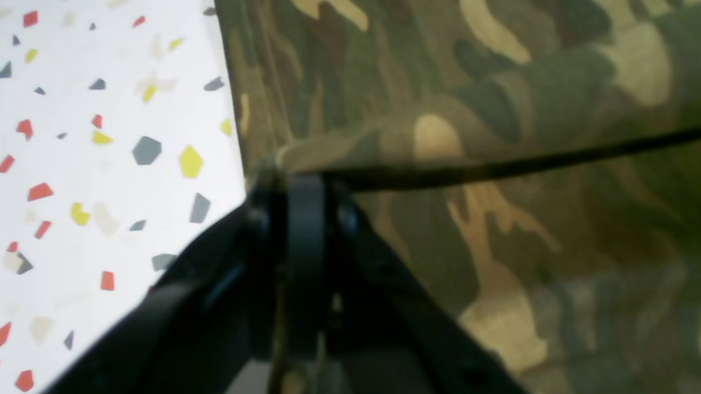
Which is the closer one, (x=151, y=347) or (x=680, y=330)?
(x=151, y=347)

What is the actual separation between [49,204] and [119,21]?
8.5 centimetres

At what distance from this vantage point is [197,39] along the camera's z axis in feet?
0.578

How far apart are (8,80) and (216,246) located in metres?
0.183

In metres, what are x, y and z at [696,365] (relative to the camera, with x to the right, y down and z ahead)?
(0.086, 0.043, 0.119)

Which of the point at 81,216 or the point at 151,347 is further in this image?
the point at 81,216

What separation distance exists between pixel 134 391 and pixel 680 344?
131 mm

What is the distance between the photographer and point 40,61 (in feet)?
0.638

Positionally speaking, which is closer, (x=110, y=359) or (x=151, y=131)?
(x=110, y=359)

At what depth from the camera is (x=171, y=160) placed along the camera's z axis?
163mm

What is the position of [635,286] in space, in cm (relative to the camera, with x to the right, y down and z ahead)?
(7.5, 2.4, 12.7)

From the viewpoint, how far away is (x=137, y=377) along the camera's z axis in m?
0.057

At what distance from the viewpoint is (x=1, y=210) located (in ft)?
0.572

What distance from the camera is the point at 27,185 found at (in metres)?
0.175

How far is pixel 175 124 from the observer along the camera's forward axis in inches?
6.59

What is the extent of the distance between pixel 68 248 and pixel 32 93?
0.080 meters

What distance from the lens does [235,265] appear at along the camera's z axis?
86 millimetres

